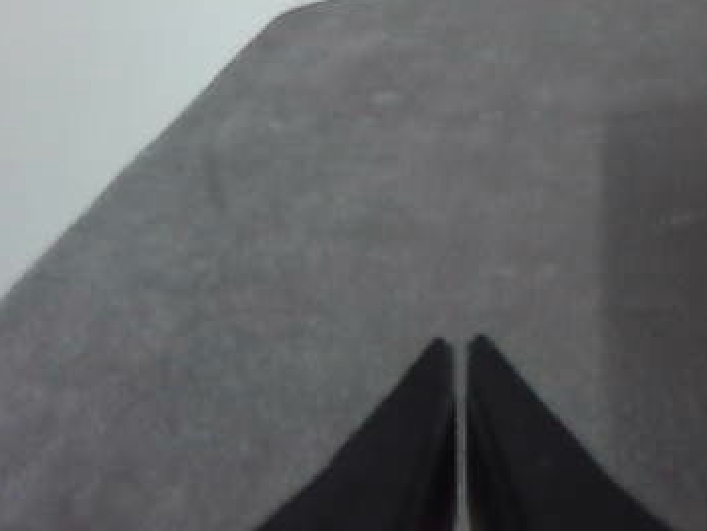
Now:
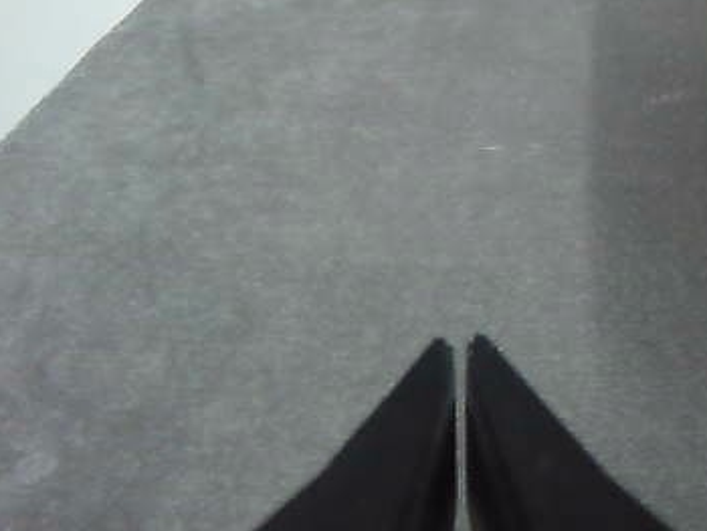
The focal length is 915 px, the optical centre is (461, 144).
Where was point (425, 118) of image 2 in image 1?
[440, 241]
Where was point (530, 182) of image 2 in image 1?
[544, 307]
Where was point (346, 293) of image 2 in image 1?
hidden
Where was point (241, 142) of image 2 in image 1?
[262, 267]
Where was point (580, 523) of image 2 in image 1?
on the gripper
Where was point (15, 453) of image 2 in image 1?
out of view
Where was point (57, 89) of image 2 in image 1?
[85, 215]
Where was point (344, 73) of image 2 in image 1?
[362, 197]
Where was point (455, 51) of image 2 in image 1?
[469, 174]
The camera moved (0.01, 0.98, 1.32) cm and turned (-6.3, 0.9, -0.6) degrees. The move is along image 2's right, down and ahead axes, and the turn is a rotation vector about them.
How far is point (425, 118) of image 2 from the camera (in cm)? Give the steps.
Same point in image 1: (440, 241)
Lens distortion: small
With the camera's turn undone = (440, 241) rotated by (6.3, -0.9, 0.6) degrees = (425, 140)
Shift in y = 140 - 118 = 22 px
Pixels from centre = 140 - 144 = -4 px
Depth = (focal length · move down - pixels from centre · move ahead) / shift = (915 · 0.98 - (-4) · 1.32) / 22 = (896.7 - (-5.28)) / 22 = 901.98 / 22 = 41.0 cm
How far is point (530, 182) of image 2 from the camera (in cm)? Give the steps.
Same point in image 1: (544, 307)
Lens distortion: small
With the camera's turn undone = (544, 307) rotated by (6.3, -0.9, 0.6) degrees = (527, 205)
Shift in y = 205 - 182 = 23 px
Pixels from centre = 205 - 144 = 61 px
Depth = (focal length · move down - pixels from centre · move ahead) / shift = (915 · 0.98 - 61 · 1.32) / 23 = (896.7 - 80.52) / 23 = 816.18 / 23 = 35.5 cm
